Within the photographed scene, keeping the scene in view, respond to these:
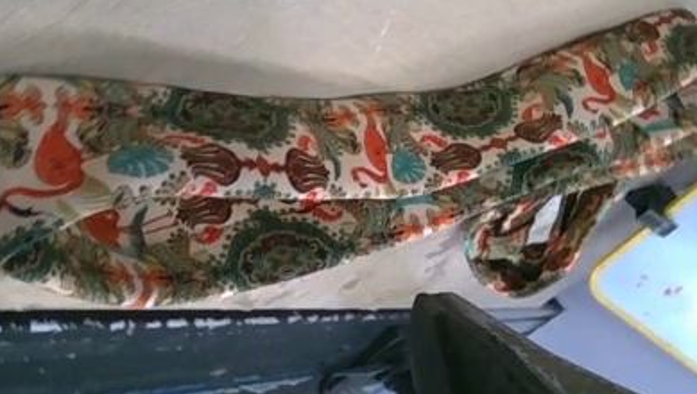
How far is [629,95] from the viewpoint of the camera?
297 mm

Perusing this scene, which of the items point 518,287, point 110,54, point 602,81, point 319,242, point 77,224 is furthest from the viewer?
point 518,287

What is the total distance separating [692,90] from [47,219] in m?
0.258

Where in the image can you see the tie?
(285,176)

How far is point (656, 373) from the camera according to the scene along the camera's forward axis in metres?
0.815

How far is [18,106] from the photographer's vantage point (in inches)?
6.14

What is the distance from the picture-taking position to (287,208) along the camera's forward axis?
0.251 metres

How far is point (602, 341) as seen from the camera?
0.843 m

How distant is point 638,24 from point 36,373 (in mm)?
276

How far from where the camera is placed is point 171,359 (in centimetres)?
35.5

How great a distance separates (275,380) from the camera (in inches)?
18.67

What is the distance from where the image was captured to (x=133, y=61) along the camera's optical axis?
0.179 meters

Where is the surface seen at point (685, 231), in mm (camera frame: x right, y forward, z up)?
(243, 598, -25)

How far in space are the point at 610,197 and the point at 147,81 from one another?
29.1 centimetres

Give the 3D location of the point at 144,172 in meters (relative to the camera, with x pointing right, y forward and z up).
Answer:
(-0.045, 0.165, 0.005)

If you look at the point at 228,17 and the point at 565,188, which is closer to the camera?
the point at 228,17

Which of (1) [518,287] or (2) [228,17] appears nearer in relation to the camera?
(2) [228,17]

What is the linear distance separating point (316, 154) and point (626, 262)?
1.516ft
